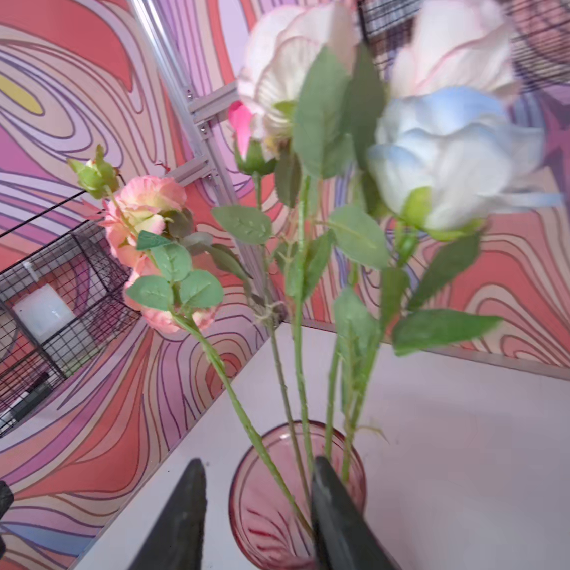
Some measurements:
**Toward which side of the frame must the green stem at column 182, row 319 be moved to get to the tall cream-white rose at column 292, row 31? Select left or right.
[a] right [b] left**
[a]

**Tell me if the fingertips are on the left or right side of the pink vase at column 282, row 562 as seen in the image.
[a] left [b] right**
[a]

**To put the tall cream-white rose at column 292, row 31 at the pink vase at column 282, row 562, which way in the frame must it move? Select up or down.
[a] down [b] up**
[a]

